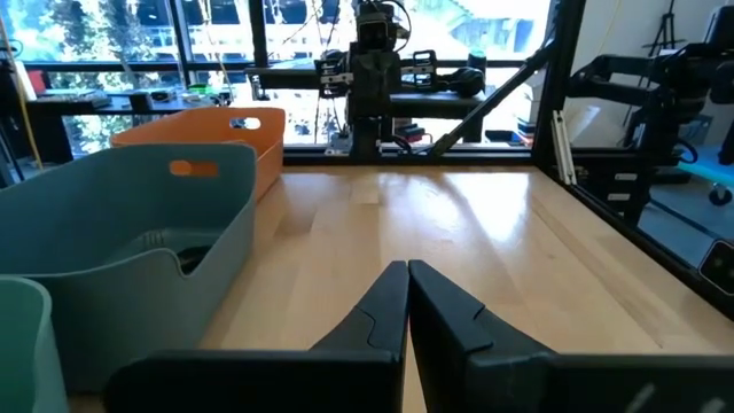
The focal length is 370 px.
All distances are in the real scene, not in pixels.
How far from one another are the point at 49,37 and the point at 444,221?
3343mm

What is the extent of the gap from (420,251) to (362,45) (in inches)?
12.71

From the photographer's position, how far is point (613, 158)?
73.8 cm

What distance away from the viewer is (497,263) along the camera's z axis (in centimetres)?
43.4

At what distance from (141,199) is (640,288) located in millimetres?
586

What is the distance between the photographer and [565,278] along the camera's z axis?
15.97 inches

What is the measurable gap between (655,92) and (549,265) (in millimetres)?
498

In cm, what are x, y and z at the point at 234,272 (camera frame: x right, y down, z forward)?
(-14.3, 6.5, 39.0)

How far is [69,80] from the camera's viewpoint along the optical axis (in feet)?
8.82

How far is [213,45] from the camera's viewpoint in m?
2.87

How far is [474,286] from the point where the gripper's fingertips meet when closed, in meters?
0.31

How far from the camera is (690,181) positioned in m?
2.89

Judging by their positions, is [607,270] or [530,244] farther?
[530,244]

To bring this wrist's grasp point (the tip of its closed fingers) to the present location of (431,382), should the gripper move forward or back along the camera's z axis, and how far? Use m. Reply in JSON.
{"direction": "back", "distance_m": 0.031}

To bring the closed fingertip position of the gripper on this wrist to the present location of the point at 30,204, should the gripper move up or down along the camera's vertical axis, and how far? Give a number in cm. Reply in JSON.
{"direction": "up", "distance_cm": 2.4}

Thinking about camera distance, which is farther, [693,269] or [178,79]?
[178,79]

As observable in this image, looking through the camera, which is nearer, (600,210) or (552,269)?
(552,269)

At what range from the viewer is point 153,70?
2795 mm

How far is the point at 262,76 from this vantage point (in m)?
1.17

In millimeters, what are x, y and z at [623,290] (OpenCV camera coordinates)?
(266, 85, 387)

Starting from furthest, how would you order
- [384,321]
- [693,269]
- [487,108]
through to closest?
[487,108], [693,269], [384,321]

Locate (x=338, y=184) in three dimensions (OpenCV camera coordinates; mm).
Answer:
(-55, -46, 660)

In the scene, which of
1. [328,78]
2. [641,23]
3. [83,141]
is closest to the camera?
[328,78]

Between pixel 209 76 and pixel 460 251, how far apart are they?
3.04 m

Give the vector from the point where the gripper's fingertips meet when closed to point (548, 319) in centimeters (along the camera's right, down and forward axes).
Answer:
(15.8, 8.3, 23.7)

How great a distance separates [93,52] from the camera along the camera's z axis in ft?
8.75

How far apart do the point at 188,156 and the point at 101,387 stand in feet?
0.91
